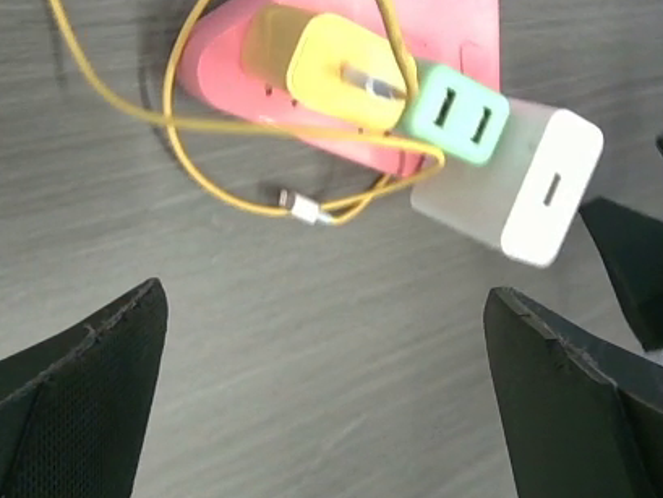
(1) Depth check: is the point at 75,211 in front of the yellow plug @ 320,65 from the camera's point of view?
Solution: No.
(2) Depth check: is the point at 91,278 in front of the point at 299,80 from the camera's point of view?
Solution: No.
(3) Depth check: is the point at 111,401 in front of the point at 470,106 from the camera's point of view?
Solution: Yes.
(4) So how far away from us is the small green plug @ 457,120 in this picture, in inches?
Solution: 8.1 inches.
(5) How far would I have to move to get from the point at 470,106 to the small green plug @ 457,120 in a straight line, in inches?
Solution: 0.3 inches.
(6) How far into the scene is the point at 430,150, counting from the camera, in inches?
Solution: 8.2 inches.
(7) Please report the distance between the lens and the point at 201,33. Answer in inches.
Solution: 8.3 inches.
